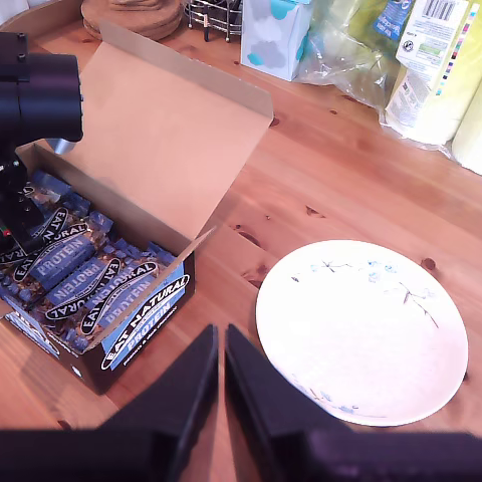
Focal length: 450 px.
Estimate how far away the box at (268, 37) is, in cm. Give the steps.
Actual size: about 10.4 cm
Edges: (242, 35), (305, 41)
Size in pixels = sqrt((305 - 242)^2 + (41 - 35)^2) = 63 px
Distance = focal length * actual size / size in pixels = 450 * 10.4 / 63 = 74.3 cm
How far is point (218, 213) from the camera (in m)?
0.565
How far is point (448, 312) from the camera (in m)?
0.439
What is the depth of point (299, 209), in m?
0.570
